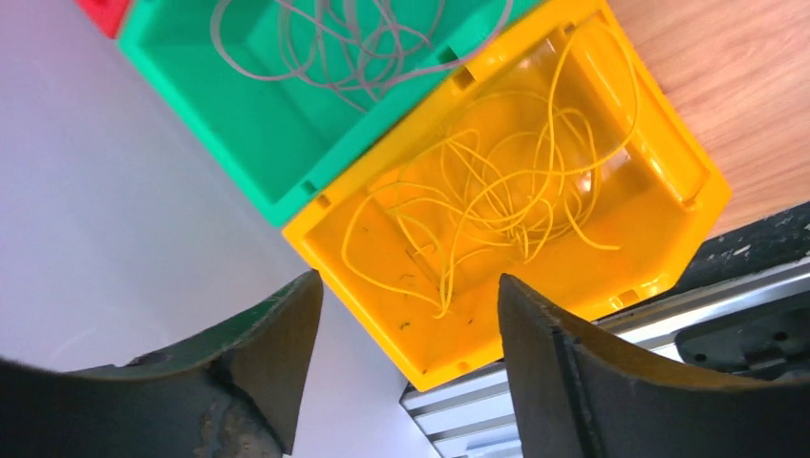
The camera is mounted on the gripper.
Operator: Which side should I shove the adjoining yellow plastic bin @ x=617, y=239 from, left or right, so it slides out of the frame across the closer side edge?
Robot: Left
Operator: Imagine wiping the image blank with a sideways stroke beginning at the right border. Does the adjoining yellow plastic bin @ x=617, y=239 vanish ahead of the centre point?
Robot: Yes
